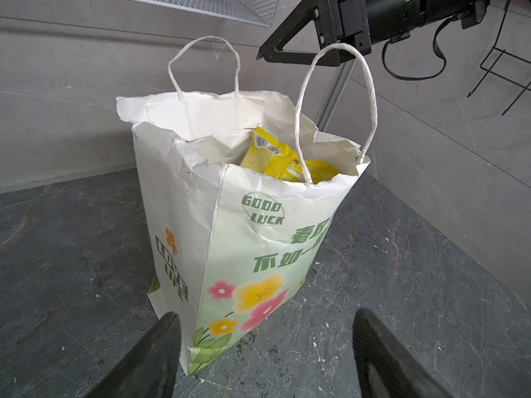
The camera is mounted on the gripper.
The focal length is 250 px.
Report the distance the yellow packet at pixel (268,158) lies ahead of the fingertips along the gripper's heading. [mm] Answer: 229 mm
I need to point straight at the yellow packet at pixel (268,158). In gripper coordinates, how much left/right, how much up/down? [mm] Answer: right: 5 mm and down: 24 mm
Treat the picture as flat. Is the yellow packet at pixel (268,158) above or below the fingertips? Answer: above
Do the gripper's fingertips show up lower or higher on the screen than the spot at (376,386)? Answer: higher
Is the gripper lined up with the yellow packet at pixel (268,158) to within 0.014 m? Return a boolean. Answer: false
